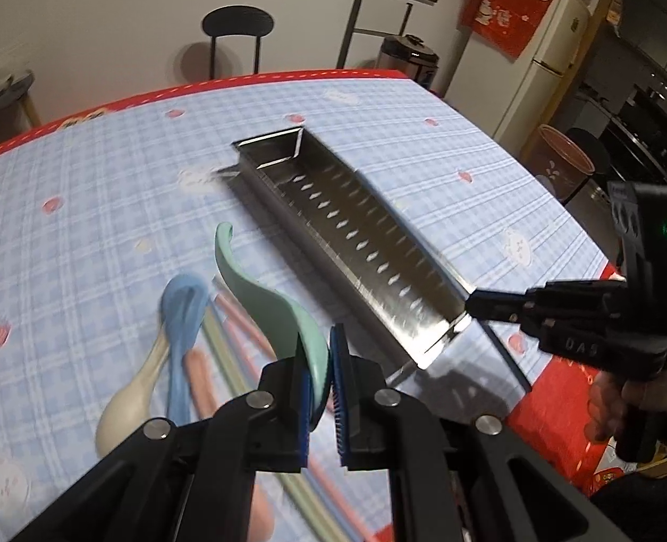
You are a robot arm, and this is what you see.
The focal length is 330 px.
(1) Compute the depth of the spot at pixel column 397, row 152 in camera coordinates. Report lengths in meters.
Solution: Around 0.456 m.
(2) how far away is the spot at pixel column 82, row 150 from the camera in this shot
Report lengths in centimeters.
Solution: It's 32.0 cm away.
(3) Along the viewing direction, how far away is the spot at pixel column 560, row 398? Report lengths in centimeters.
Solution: It's roughly 27.6 cm from the lens.
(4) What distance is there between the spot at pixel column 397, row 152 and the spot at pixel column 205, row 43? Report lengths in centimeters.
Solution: The distance is about 103.9 cm.
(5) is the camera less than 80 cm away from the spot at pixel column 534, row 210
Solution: Yes
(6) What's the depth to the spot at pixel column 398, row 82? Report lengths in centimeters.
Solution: It's about 65.0 cm away.
